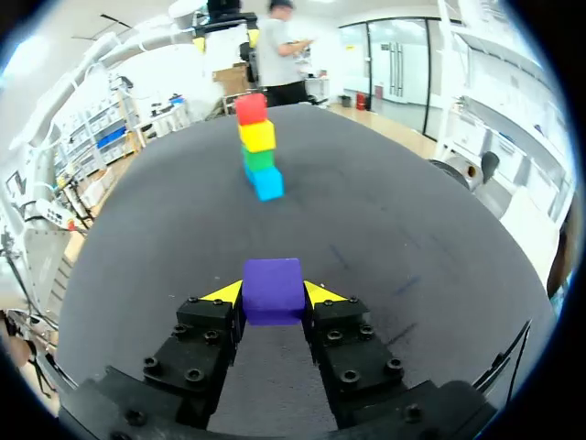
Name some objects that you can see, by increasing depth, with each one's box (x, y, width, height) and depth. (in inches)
1. red cube: [234, 94, 33, 32]; 7.7 in
2. yellow cube: [238, 120, 38, 33]; 8.1 in
3. green cube: [243, 147, 32, 24]; 8.8 in
4. blue cube: [251, 167, 33, 35]; 9.1 in
5. cardboard box: [212, 66, 37, 30]; 125.6 in

